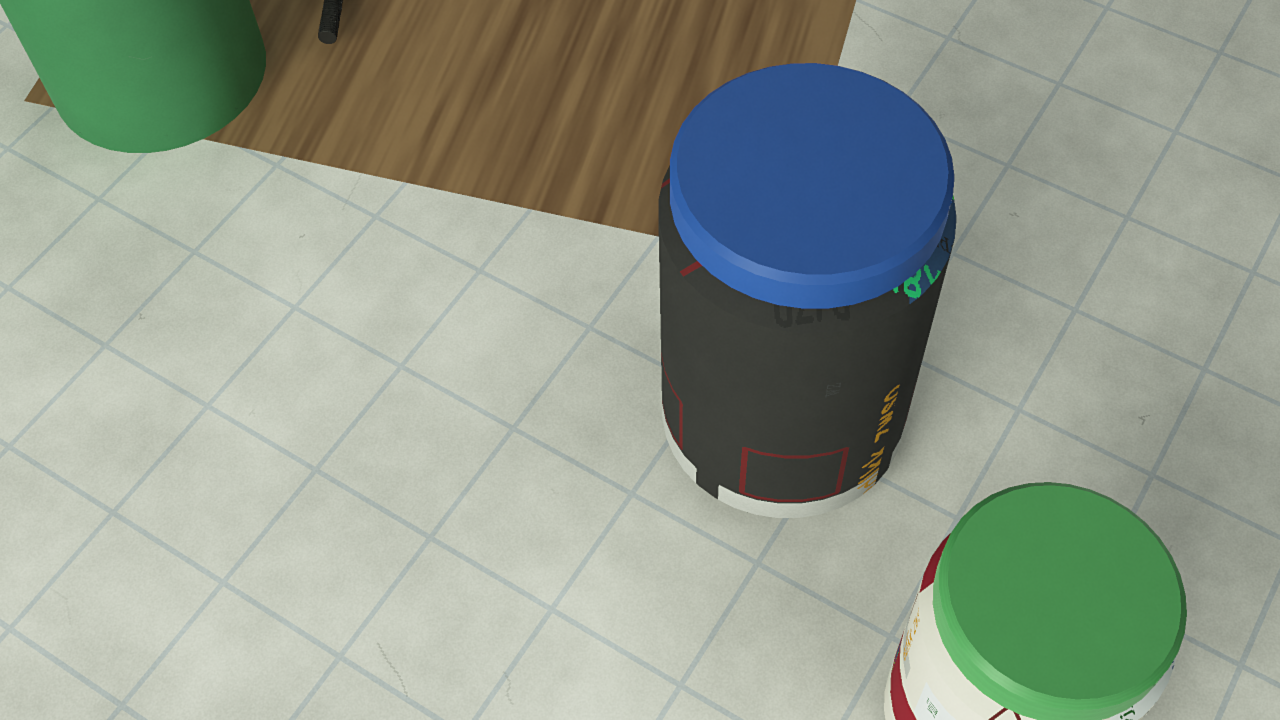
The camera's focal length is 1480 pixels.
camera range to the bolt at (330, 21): 61 cm
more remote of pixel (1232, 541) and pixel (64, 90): pixel (64, 90)
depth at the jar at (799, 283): 39 cm
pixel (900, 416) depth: 47 cm
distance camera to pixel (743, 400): 44 cm
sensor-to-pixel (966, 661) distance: 37 cm
